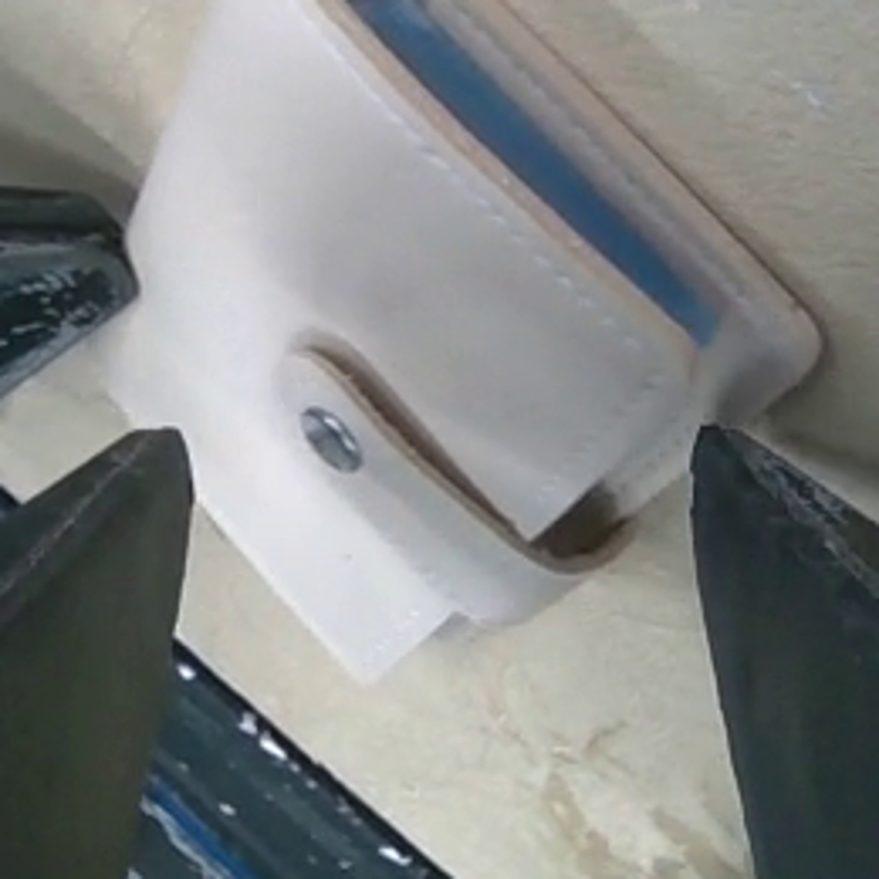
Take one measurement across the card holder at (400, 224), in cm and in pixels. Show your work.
Actual size ≈ 7.8 cm
Edge pixels: (187, 81), (618, 534)
Size in the image = √((618 − 187)² + (534 − 81)²) = 625 px
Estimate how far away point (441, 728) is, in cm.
23.5
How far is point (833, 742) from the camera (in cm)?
9.4
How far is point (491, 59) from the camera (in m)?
0.149
